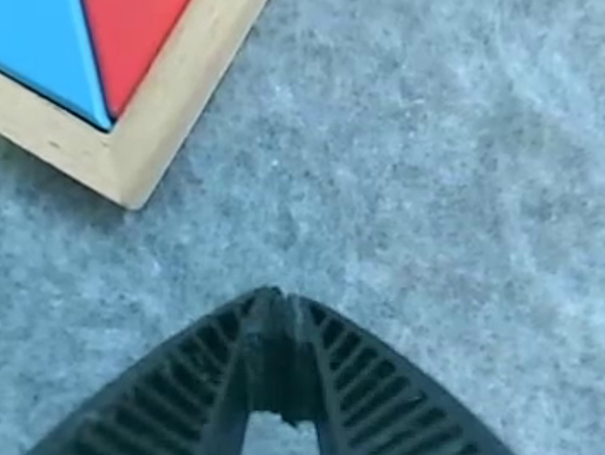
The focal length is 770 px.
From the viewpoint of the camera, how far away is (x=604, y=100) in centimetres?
13.4

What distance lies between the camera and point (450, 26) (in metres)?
0.138

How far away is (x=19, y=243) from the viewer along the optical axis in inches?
5.64

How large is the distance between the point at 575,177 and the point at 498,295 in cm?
2.5

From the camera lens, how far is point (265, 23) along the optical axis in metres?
0.142

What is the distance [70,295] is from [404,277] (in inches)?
2.35

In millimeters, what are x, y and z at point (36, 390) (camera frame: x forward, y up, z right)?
(141, -29, -47)

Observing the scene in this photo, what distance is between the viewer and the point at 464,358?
0.441ft

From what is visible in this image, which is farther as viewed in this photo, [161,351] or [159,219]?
[159,219]

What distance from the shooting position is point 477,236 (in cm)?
13.5

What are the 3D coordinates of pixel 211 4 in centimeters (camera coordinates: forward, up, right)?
(13.4, 3.9, -1.6)

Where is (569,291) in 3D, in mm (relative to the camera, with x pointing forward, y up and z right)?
(133, -11, 46)

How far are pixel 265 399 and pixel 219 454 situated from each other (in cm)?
2.2

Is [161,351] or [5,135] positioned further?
[5,135]

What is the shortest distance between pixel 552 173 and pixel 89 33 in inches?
3.35

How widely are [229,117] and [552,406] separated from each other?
76 mm

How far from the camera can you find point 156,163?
0.444 feet

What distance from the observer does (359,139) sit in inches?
5.45

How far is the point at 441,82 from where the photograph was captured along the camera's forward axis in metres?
0.137

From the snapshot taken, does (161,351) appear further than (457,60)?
No
